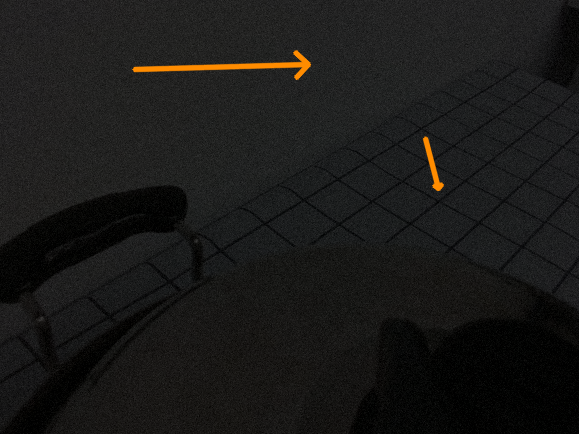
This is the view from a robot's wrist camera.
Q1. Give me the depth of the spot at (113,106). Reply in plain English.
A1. I'd estimate 33.9 cm.

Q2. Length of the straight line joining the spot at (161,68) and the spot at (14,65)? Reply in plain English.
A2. It's about 9.4 cm.

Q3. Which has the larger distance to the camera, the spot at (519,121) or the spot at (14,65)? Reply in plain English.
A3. Probably the spot at (519,121).

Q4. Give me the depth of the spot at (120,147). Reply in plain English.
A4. I'd say 35.9 cm.

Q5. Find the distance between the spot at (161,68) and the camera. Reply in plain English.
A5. Maybe 35.3 cm.

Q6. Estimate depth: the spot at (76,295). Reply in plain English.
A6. Roughly 37.2 cm from the viewpoint.

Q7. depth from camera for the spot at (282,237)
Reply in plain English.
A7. Its depth is about 45.2 cm.

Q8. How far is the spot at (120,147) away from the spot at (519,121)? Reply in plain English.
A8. Around 49.9 cm.

